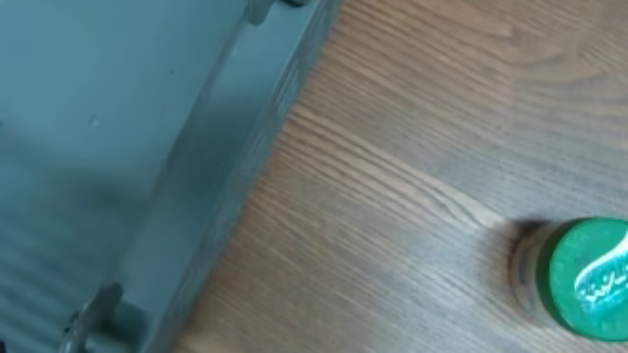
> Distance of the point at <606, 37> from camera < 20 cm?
nope
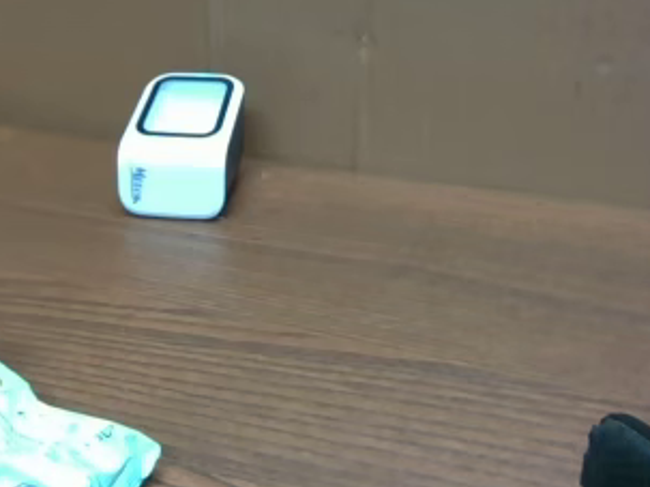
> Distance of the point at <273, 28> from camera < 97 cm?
yep
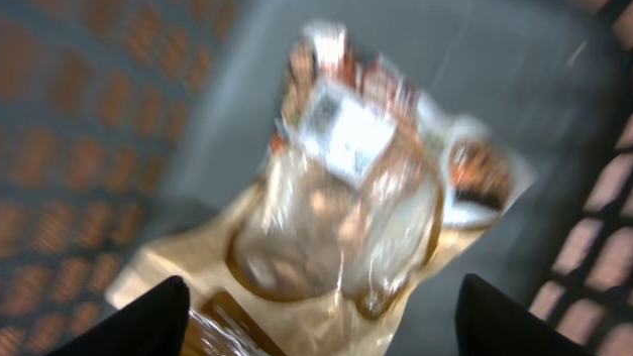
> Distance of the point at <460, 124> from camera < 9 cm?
nope
